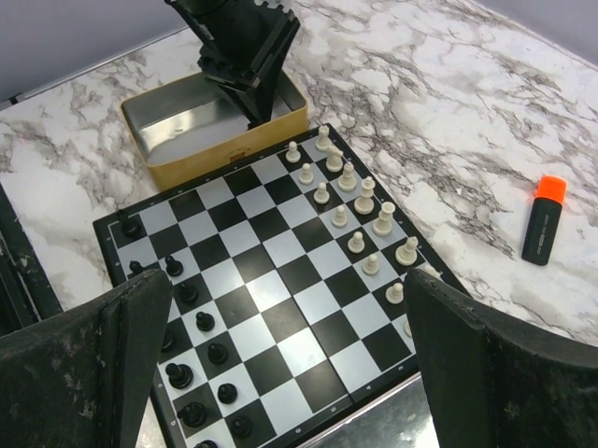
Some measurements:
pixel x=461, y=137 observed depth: 0.49 m
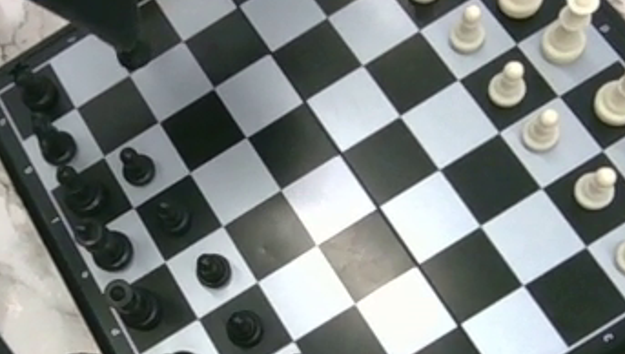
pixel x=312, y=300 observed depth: 0.35 m
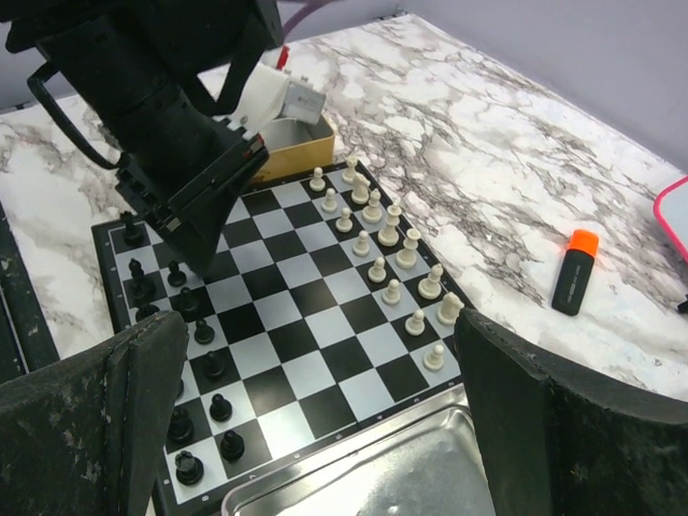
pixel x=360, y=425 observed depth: 0.33 m
